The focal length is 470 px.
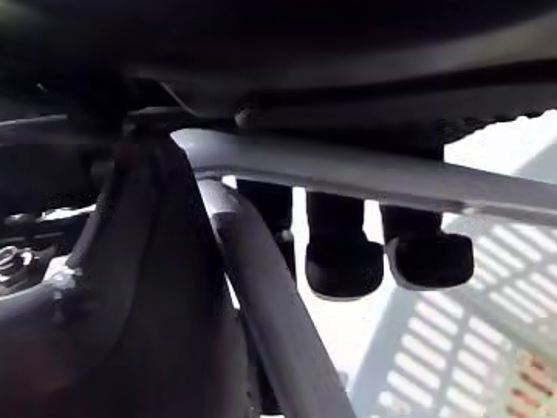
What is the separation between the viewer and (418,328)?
0.320 m

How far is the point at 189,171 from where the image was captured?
7.0 cm

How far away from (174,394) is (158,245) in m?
0.021

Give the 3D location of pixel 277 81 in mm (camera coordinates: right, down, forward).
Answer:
(0, -17, 60)

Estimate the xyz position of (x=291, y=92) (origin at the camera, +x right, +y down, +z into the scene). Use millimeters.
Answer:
(2, -16, 64)

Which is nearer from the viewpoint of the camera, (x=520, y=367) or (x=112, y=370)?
(x=112, y=370)

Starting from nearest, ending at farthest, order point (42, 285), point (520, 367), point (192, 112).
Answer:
point (42, 285) < point (192, 112) < point (520, 367)

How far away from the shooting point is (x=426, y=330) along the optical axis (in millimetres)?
321

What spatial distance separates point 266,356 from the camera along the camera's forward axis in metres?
0.081

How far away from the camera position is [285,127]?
0.255ft

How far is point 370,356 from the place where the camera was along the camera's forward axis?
31.5 centimetres

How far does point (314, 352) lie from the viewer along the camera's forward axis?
80 mm

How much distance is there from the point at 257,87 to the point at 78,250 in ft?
0.101

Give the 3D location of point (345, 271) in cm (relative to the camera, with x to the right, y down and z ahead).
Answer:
(1.7, 1.6, 12.2)

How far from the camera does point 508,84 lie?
0.231 ft

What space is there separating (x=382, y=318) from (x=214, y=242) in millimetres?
257

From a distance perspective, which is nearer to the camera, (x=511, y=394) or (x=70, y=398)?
(x=70, y=398)

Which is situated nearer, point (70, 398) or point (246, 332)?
point (70, 398)

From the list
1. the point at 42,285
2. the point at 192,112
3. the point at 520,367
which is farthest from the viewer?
the point at 520,367

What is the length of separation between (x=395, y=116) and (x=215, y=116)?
2.9cm

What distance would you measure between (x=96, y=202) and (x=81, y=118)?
11mm

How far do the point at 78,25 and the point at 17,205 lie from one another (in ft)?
0.080

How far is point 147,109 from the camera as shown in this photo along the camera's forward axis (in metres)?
0.065
